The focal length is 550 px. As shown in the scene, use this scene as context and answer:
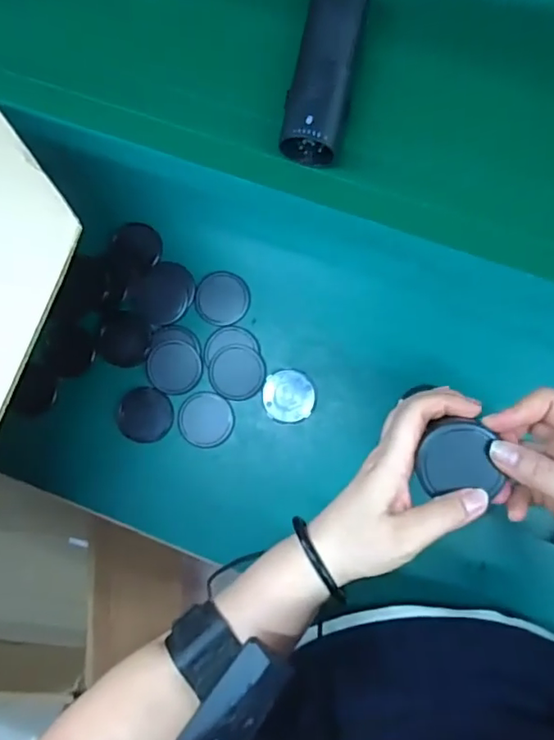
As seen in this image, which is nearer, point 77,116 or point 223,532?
point 223,532

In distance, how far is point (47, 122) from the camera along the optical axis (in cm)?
56.7

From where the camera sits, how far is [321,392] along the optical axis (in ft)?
1.67

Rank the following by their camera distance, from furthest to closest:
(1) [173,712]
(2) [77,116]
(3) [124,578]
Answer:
1. (3) [124,578]
2. (2) [77,116]
3. (1) [173,712]

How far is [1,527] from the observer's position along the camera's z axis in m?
1.16

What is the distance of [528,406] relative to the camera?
334 mm

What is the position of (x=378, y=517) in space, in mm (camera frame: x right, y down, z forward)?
(61, 88, 333)

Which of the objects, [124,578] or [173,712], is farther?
[124,578]

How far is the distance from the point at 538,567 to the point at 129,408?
38.8 cm

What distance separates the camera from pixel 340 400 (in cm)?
50.7

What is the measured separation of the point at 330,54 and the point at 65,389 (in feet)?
1.29

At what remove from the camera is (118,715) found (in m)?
0.31

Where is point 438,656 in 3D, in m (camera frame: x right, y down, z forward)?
(0.109, 0.192, 0.373)

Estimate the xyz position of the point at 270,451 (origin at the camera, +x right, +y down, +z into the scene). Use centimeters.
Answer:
(-0.6, 7.5, 50.8)

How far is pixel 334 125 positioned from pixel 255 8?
67.0cm

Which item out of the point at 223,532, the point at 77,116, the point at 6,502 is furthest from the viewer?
the point at 6,502

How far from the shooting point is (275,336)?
52.0 centimetres

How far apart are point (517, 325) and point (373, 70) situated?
275 mm

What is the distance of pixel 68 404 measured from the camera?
532mm

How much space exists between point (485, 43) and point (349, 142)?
14.3 cm

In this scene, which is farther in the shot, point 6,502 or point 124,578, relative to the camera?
point 6,502

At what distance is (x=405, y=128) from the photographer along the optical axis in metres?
0.52

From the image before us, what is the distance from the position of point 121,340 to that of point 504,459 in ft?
1.20
